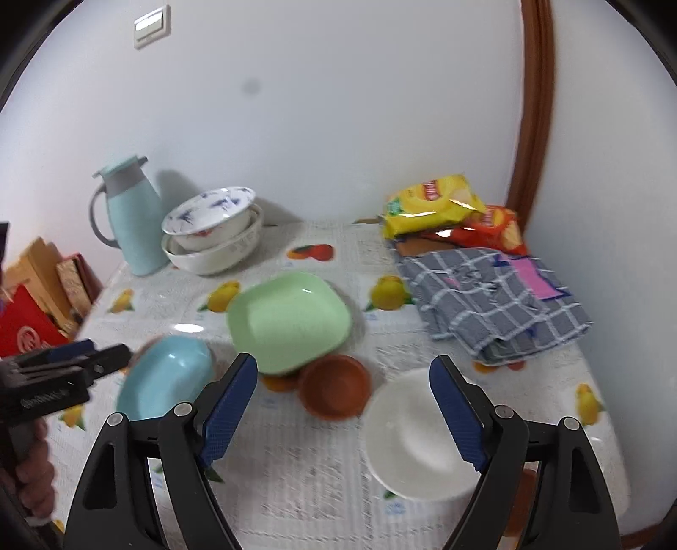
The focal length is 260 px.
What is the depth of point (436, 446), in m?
0.201
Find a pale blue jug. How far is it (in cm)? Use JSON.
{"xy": [135, 209], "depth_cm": 35.1}
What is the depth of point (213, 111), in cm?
36.8
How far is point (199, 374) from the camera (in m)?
0.256
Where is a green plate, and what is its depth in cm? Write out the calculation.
Pixel: (290, 320)
Edge pixels: (235, 347), (338, 295)
Apparent size = √((338 − 235)² + (347 − 295)²) = 115 px
Actual size ≈ 14.7 cm
Depth = focal length × actual size ÷ apparent size = 260 × 14.7 ÷ 115 = 33.2 cm
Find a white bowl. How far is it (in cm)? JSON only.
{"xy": [212, 260], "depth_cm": 36.8}
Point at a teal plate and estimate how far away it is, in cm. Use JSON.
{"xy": [172, 373], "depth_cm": 26.3}
